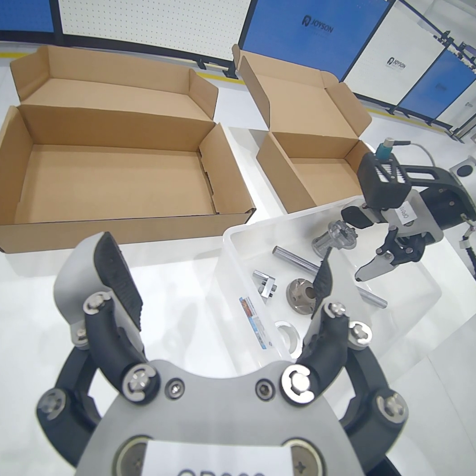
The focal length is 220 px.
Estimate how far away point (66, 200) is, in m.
0.318
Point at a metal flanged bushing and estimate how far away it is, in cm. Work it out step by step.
Position in the image: (301, 296)
Edges: (300, 278), (300, 313)
Size in the image = 313 - 278 = 35 px
Actual size: about 5.3 cm
Depth = focal length * actual size / size in the image = 220 * 5.3 / 35 = 33.3 cm
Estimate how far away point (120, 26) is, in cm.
141.4
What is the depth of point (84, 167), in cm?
35.8
